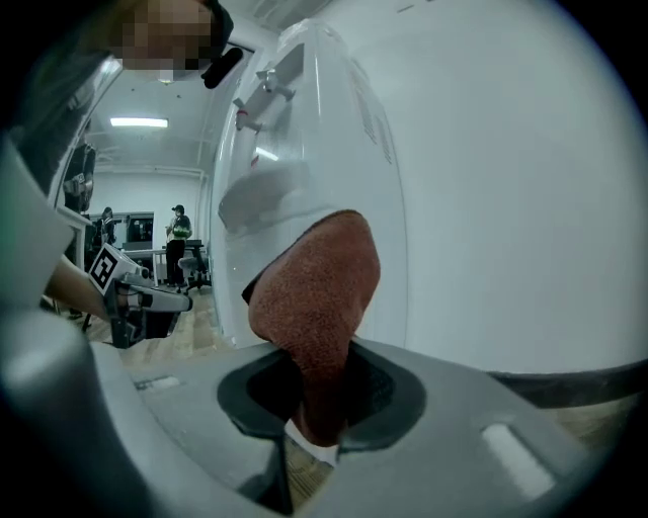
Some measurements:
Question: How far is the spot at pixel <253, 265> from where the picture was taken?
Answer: ~0.209 meters

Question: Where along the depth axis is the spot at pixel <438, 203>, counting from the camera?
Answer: ~0.265 meters

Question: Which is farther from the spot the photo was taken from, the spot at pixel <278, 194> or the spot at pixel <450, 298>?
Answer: the spot at pixel <450, 298>

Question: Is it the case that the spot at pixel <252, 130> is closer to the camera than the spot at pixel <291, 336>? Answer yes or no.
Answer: no

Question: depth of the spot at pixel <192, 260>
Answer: ~1.686 meters

